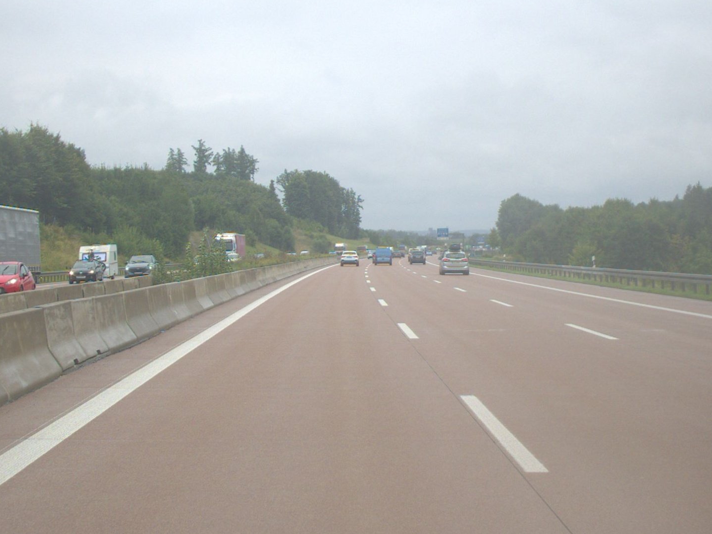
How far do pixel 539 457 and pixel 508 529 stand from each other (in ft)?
10.6

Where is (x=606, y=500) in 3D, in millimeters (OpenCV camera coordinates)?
(1506, 1396, 10230)

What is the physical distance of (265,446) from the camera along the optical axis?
1290 centimetres

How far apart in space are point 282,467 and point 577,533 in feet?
10.2

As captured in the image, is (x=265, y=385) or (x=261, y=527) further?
(x=265, y=385)

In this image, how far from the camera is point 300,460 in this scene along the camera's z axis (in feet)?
39.8

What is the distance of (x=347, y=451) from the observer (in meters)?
12.7

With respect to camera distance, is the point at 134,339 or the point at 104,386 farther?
the point at 134,339

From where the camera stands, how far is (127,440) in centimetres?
1339

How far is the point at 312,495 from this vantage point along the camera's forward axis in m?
10.4

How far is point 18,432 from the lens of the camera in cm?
1389

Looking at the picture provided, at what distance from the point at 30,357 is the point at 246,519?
8970mm

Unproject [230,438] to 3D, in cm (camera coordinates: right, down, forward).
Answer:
(-100, 136, 1358)

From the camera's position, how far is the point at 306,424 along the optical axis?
48.0ft

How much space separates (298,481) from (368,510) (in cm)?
123

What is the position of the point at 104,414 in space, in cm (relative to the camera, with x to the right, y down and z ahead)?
(-229, 133, 1548)

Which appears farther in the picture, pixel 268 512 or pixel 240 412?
pixel 240 412

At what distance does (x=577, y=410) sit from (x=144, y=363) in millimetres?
7934

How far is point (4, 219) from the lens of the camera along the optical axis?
7359 cm

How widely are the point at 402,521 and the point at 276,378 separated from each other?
1027cm

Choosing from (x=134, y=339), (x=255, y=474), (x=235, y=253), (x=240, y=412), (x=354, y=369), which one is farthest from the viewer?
(x=235, y=253)

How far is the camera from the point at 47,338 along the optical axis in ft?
63.5

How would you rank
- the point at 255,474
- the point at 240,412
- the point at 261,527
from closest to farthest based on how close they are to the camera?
the point at 261,527
the point at 255,474
the point at 240,412
